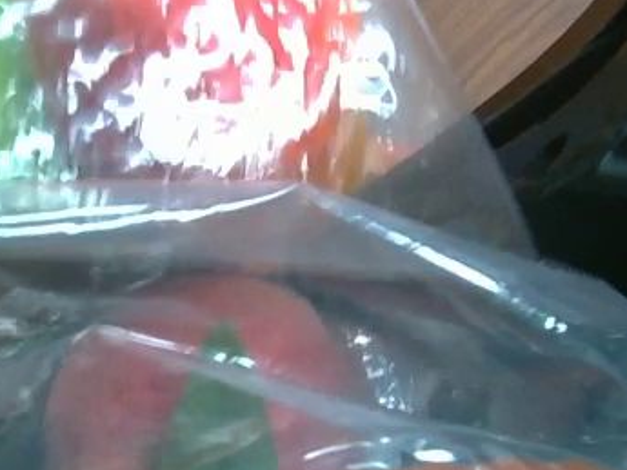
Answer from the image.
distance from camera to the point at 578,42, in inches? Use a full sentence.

In camera coordinates, the point at 578,42 has a depth of 5.5 in.

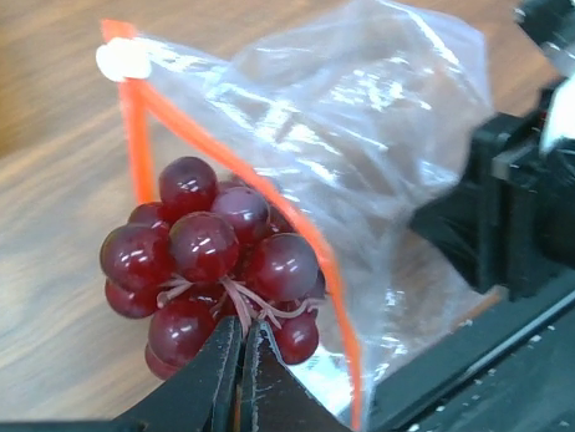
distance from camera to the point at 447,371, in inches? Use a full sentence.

In camera coordinates, the point at 447,371 has a depth of 13.2 in.

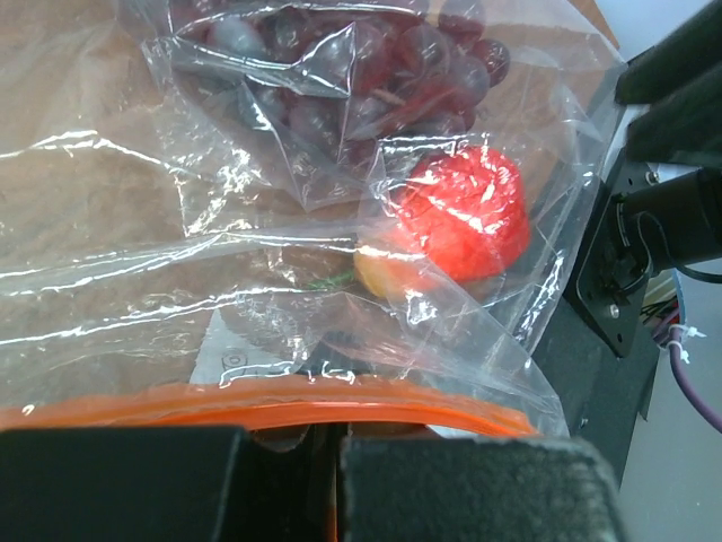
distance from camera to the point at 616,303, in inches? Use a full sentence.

In camera coordinates, the point at 616,303 has a depth of 11.9 in.

